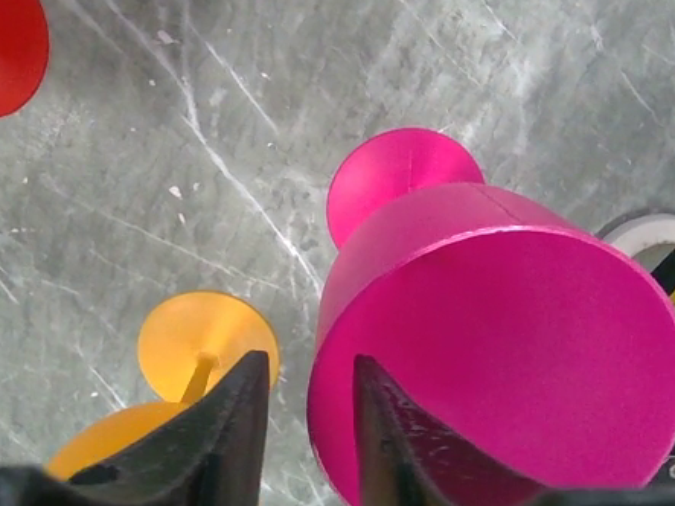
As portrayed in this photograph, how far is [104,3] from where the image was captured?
0.831 feet

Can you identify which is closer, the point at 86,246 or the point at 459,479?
the point at 459,479

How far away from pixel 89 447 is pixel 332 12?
0.634 feet

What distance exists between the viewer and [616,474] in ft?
0.455

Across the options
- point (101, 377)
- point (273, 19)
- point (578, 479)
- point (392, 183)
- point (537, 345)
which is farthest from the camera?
point (101, 377)

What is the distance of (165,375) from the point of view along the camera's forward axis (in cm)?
31.1

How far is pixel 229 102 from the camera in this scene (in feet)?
0.876

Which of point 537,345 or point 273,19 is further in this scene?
point 273,19

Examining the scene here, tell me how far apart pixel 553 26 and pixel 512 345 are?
0.152 m

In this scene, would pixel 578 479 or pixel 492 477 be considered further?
pixel 578 479

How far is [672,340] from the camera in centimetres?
12.8

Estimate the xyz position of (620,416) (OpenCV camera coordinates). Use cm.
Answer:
(6.9, 4.0, 14.4)

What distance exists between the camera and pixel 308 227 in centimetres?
28.7

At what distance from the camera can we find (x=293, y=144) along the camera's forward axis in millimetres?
274

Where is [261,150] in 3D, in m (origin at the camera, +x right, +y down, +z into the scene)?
(-0.035, -0.047, 0.274)

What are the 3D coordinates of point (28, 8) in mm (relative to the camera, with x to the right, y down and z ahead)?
(-130, -103, 251)

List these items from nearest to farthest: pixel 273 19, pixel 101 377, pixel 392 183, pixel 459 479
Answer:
pixel 459 479, pixel 273 19, pixel 392 183, pixel 101 377

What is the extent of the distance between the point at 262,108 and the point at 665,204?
0.627ft

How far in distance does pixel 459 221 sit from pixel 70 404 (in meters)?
0.270

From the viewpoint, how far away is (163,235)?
28.7 cm

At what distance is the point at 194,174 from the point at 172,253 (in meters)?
0.041

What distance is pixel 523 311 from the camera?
0.173 m

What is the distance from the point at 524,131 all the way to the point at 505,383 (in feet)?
0.454
